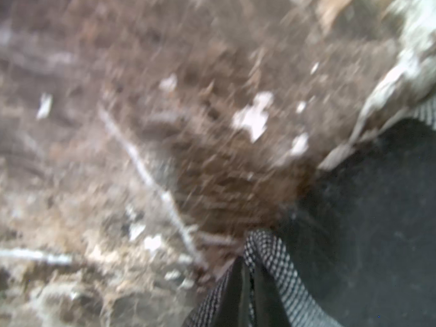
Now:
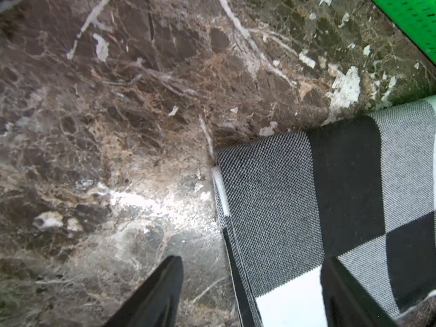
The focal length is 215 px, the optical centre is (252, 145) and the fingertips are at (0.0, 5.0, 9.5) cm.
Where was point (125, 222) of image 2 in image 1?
[38, 286]
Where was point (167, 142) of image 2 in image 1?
[55, 165]
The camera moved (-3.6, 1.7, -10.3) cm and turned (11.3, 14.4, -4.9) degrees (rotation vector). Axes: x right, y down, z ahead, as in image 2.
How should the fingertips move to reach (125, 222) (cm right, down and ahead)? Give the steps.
In image 1: (38, 286)
Lens distortion: small
Corrected for the turn = (38, 286) rotated by (-11.3, -14.4, 4.9) degrees = (-215, 411)
Shift in x = -215 - 125 = -340 px
Pixels from centre = -215 - 252 = -467 px
Depth = (focal length * move right - pixels from centre * move ahead) / shift = (215 * (-3.6) - (-467) * (-10.3)) / (-340) = (-774 - 4810.1) / (-340) = -5584.1 / (-340) = 16.4 cm
Right of the camera ~ -9.7 cm
Down from the camera ~ 5.5 cm
Offset = (right, down, depth) - fingertips = (-9.7, 5.5, 16.4) - (0.0, 5.0, 9.5) = (-9.7, 0.5, 6.9) cm
Would the fingertips close on that exact spot? no
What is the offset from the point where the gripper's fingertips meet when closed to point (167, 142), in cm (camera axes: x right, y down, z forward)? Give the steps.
In image 1: (55, 165)
Lens distortion: small
Corrected for the turn = (55, 165) rotated by (-11.3, -14.4, 4.9) degrees = (-94, 198)
Shift in x = -94 - 167 = -261 px
Pixels from centre = -94 - 252 = -346 px
Depth = (focal length * move right - pixels from centre * move ahead) / shift = (215 * (-3.6) - (-346) * (-10.3)) / (-261) = (-774 - 3563.8) / (-261) = -4337.8 / (-261) = 16.6 cm
Right of the camera = (x - centre x) * depth / focal length = (167 - 252) * 16.6 / 215 = -6.6 cm
Down from the camera = (y - centre y) * depth / focal length = (142 - 145) * 16.6 / 215 = -0.2 cm
Offset = (right, down, depth) - fingertips = (-6.6, -0.2, 16.6) - (0.0, 5.0, 9.5) = (-6.6, -5.2, 7.1) cm
Would the fingertips close on that exact spot? no
